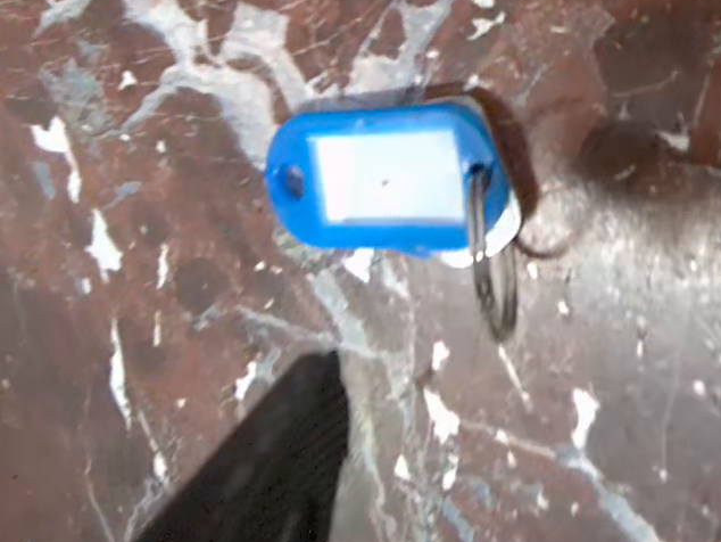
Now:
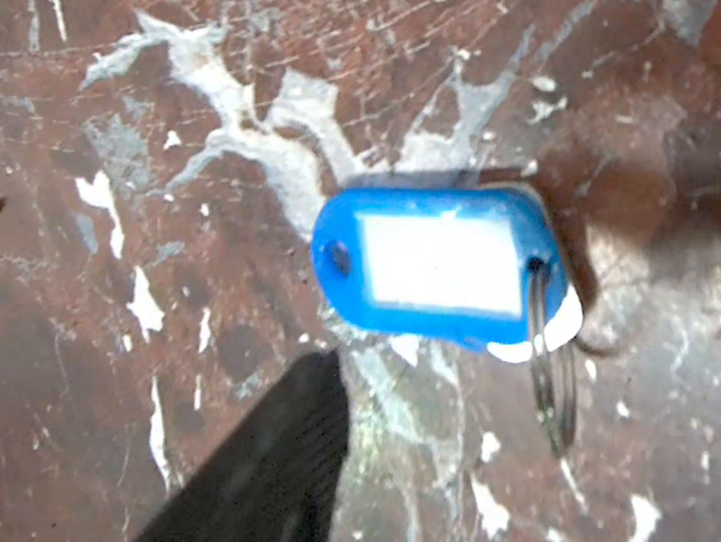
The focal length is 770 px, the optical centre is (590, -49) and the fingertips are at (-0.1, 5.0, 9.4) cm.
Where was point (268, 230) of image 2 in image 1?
[224, 162]
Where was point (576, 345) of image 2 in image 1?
[517, 248]
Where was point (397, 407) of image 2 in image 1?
[351, 325]
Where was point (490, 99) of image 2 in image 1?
[433, 19]
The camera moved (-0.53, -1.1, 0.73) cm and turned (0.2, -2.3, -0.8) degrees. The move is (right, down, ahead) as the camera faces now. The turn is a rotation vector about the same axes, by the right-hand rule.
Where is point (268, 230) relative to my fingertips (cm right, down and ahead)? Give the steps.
In image 1: (224, 162)
Lens distortion: small
Corrected for the turn = (224, 162) rotated by (-0.2, 2.3, 0.8) degrees = (258, 156)
Shift in y = 156 - 230 = -74 px
Pixels from centre = 156 - (-49) = 205 px
Depth = (focal length * move down - pixels from centre * move ahead) / shift = (770 * (-1.1) - 205 * 0.73) / (-74) = (-847 - 149.65) / (-74) = -996.65 / (-74) = 13.5 cm
Right of the camera ~ -5.6 cm
Down from the camera ~ 4.6 cm
Offset = (right, down, depth) - fingertips = (-5.6, 4.6, 13.5) - (-0.1, 5.0, 9.4) = (-5.5, -0.4, 4.1) cm
Is that point where the fingertips would close? no
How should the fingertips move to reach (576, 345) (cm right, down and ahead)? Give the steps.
In image 1: (517, 248)
Lens distortion: small
Corrected for the turn = (517, 248) rotated by (-0.2, 2.3, 0.8) degrees = (544, 249)
Shift in y = 249 - 345 = -96 px
Pixels from centre = 249 - (-49) = 298 px
Depth = (focal length * move down - pixels from centre * move ahead) / shift = (770 * (-1.1) - 298 * 0.73) / (-96) = (-847 - 217.54) / (-96) = -1064.54 / (-96) = 11.1 cm
Right of the camera ~ -0.2 cm
Down from the camera ~ 5.3 cm
Offset = (right, down, depth) - fingertips = (-0.2, 5.3, 11.1) - (-0.1, 5.0, 9.4) = (-0.1, 0.3, 1.7) cm
Is that point where the fingertips would close? maybe
